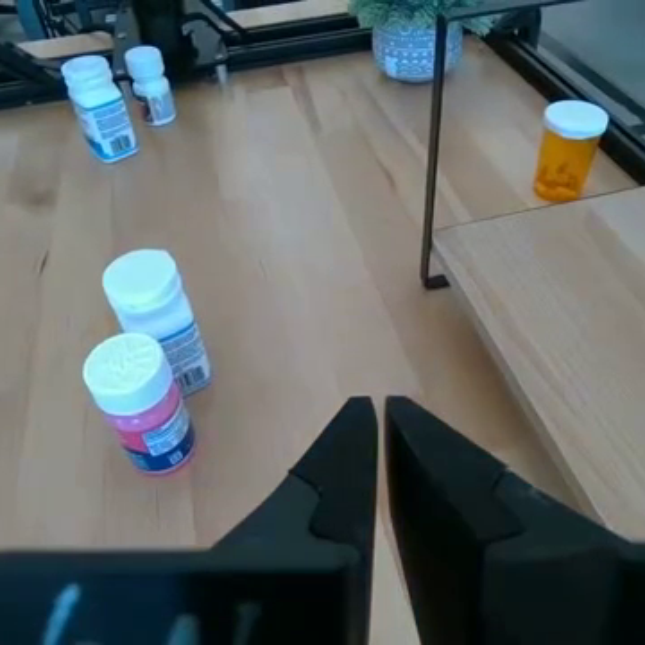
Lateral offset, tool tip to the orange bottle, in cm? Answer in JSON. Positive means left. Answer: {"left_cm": -16.7}
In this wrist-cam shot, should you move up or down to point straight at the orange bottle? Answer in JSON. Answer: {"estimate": "up"}
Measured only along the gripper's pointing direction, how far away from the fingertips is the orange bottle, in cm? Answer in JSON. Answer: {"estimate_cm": 35.5}
